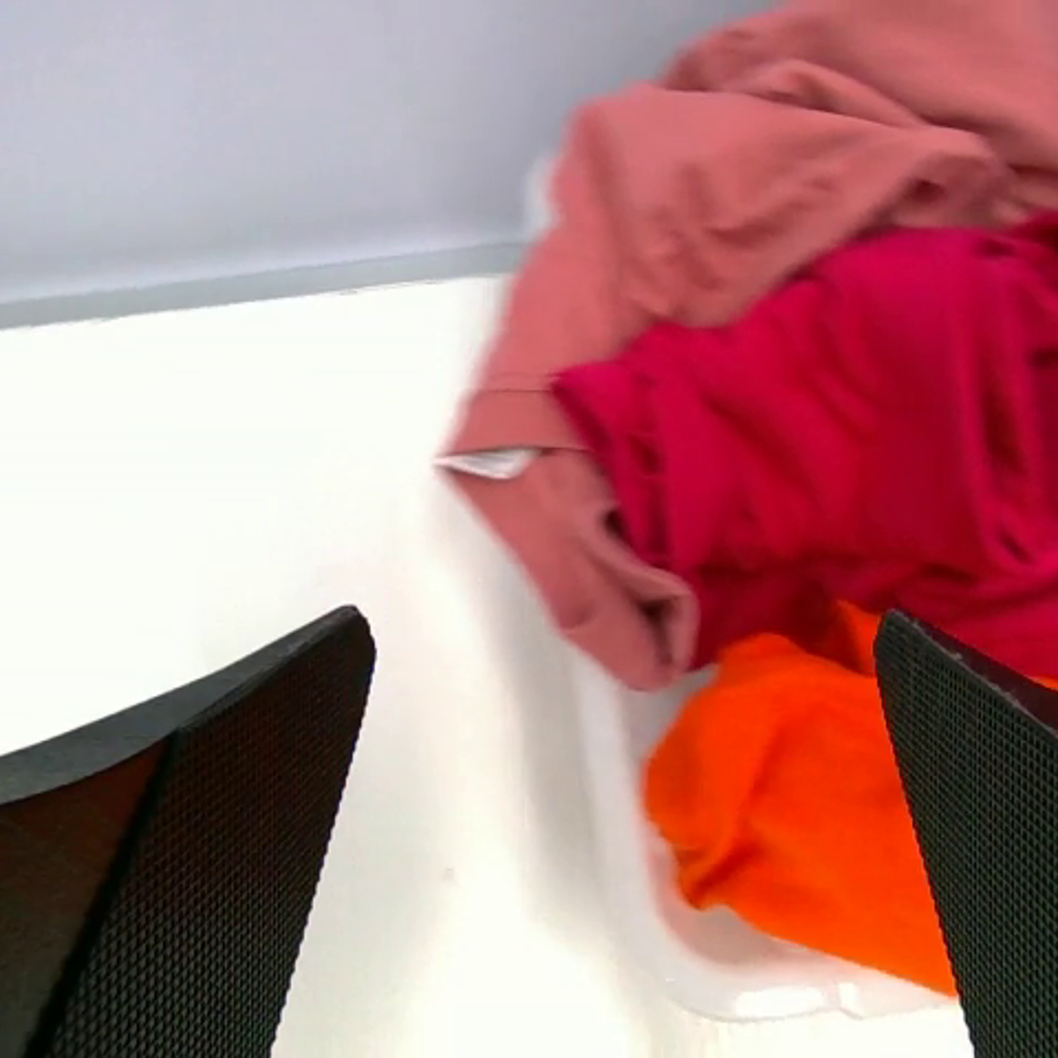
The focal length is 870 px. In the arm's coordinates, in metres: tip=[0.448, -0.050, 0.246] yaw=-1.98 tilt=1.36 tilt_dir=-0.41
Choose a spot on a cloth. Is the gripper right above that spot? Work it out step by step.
Cloth: pixel (966, 428)
Going straight down, the gripper lands at: (616, 780)
Error right in the image ≈ 0.097 m
Error up in the image ≈ 0.086 m
Image right, in the arm's axes = (cos(yaw), sin(yaw)) = (cos(-1.98), sin(-1.98)) = (-0.398, -0.917)
Image up, in the arm's axes = (-sin(yaw), cos(yaw)) = (0.917, -0.398)
Move = error right * image right + error up * image up = 0.097 * (-0.398, -0.917) + 0.086 * (0.917, -0.398) = (0.040, -0.123) m
New position = tip + move = (0.448, -0.050) + (0.040, -0.123) = (0.488, -0.173) m
Distance to move = sqrt(0.040^2 + (-0.123)^2) = 0.129 m
Lined up (within 0.02 m)? 0.129 >= 0.02, so no
